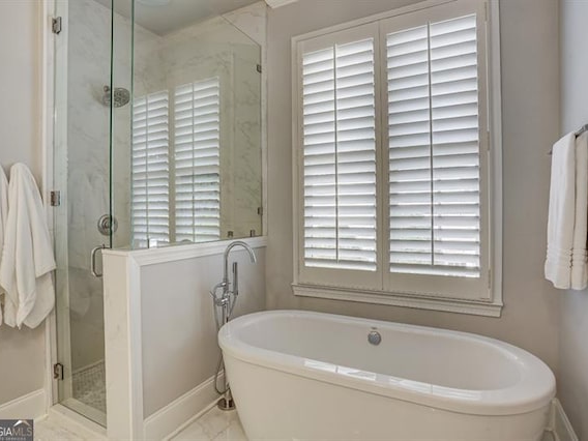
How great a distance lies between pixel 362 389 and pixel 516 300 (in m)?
1.12

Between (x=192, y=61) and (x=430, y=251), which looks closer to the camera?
(x=430, y=251)

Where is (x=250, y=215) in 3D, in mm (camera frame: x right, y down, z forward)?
(-343, -37, 2614)

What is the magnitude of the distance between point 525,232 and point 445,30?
1.24m

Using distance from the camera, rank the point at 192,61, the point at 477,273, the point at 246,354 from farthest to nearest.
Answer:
the point at 192,61 → the point at 477,273 → the point at 246,354

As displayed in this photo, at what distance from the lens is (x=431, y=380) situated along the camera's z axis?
1.84m

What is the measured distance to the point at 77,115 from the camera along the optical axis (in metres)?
2.20

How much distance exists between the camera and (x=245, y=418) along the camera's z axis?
169cm

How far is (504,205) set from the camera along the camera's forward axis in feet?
6.08

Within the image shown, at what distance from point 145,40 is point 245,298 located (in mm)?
1853

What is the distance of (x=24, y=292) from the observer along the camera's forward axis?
1.88m

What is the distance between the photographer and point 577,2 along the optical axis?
150cm

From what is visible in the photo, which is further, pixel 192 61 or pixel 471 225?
pixel 192 61

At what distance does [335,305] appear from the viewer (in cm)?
235

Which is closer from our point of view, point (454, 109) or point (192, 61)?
point (454, 109)

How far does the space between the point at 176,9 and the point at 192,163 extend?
44.0 inches

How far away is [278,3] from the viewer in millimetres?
2536

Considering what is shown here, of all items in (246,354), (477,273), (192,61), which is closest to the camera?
(246,354)

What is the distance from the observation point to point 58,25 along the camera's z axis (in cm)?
211

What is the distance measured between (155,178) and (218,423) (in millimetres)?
1577

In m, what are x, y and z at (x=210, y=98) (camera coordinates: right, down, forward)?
(-0.61, -0.89, 2.45)

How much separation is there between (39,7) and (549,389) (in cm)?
327

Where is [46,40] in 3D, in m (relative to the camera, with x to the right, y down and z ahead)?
(-1.52, -1.10, 2.08)
